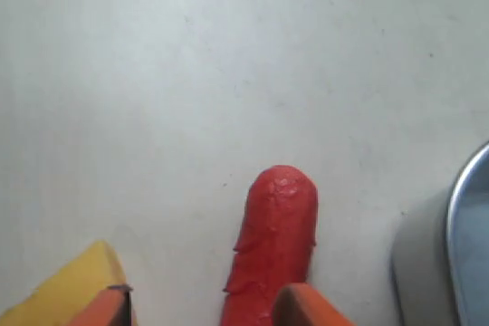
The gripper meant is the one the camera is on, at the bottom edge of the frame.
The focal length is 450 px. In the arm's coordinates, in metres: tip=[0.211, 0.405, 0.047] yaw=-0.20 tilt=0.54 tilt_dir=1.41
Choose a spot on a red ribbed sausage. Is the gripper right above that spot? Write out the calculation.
Red ribbed sausage: pixel (272, 273)
Spot straight below the gripper: (209, 305)
Error right in the picture ≈ 0.021 m
Error up in the picture ≈ 0.012 m
Picture right, in the arm's axes = (cos(yaw), sin(yaw)) = (cos(-0.20), sin(-0.20)) = (0.980, -0.199)
Picture up, in the arm's axes = (-sin(yaw), cos(yaw)) = (0.199, 0.980)
Move = error right * picture right + error up * picture up = 0.021 * (0.980, -0.199) + 0.012 * (0.199, 0.980) = (0.023, 0.008) m
Goal = tip + move = (0.211, 0.405) + (0.023, 0.008) = (0.234, 0.413) m
Distance to move = sqrt(0.023^2 + 0.008^2) = 0.024 m
Lined up (within 0.02 m)? 0.024 >= 0.02, so no
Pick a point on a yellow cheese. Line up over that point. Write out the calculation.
Yellow cheese: pixel (58, 317)
Spot straight below the gripper: (209, 305)
Error right in the picture ≈ -0.049 m
Error up in the picture ≈ -0.003 m
Picture right, in the arm's axes = (cos(yaw), sin(yaw)) = (cos(-0.20), sin(-0.20)) = (0.980, -0.199)
Picture up, in the arm's axes = (-sin(yaw), cos(yaw)) = (0.199, 0.980)
Move = error right * picture right + error up * picture up = -0.049 * (0.980, -0.199) + (-0.003) * (0.199, 0.980) = (-0.049, 0.007) m
Goal = tip + move = (0.211, 0.405) + (-0.049, 0.007) = (0.162, 0.412) m
Distance to move = sqrt((-0.049)^2 + 0.007^2) = 0.049 m
Lined up to begin with (within 0.02 m)? 0.049 >= 0.02, so no
